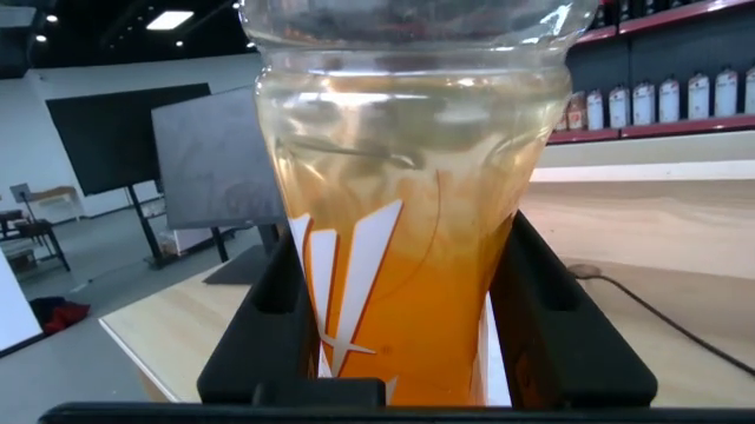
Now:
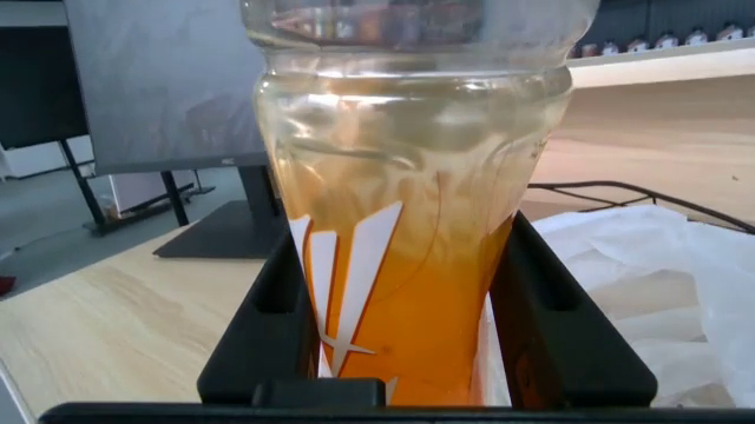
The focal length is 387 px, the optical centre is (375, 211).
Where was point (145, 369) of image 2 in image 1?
[199, 342]
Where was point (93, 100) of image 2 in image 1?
[168, 180]
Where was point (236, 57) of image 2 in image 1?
[253, 158]
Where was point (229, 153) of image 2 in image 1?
[250, 216]
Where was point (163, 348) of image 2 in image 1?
[209, 332]
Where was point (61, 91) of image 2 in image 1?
[131, 145]
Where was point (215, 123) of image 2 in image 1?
[241, 198]
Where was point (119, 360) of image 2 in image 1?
[186, 338]
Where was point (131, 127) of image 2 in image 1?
[191, 198]
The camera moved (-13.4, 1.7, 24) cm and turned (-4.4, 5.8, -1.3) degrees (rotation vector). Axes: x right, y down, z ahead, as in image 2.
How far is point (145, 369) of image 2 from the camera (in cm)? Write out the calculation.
Same point in image 1: (199, 342)
Lens distortion: small
Without the rotation = (199, 342) rotated by (4.4, -5.8, 1.3) degrees = (151, 311)
Disparity in y = 311 - 369 = -58 px
Pixels from centre = 311 - 211 = 100 px
Depth = (focal length * move down - pixels from centre * move ahead) / disparity = (387 * 1.7 - 100 * 24) / (-58) = (657.9 - 2400) / (-58) = -1742.1 / (-58) = 30.0 cm
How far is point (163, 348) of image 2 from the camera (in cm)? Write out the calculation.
Same point in image 1: (209, 332)
Lens distortion: small
Without the rotation = (209, 332) rotated by (4.4, -5.8, 1.3) degrees = (162, 301)
Disparity in y = 301 - 348 = -47 px
Pixels from centre = 301 - 211 = 90 px
Depth = (focal length * move down - pixels from centre * move ahead) / disparity = (387 * 1.7 - 90 * 24) / (-47) = (657.9 - 2160) / (-47) = -1502.1 / (-47) = 32.0 cm
